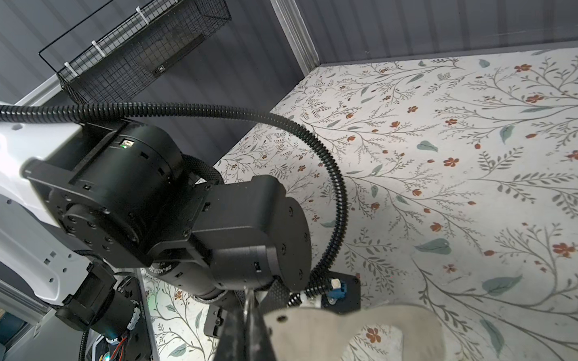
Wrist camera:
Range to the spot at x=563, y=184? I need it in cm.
32.6 centimetres.
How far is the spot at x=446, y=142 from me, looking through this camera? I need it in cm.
42.6 centimetres.
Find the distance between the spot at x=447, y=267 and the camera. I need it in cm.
31.7 centimetres.
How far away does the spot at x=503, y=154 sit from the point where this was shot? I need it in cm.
37.7 centimetres.
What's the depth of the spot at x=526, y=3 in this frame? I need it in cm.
48.1 centimetres.
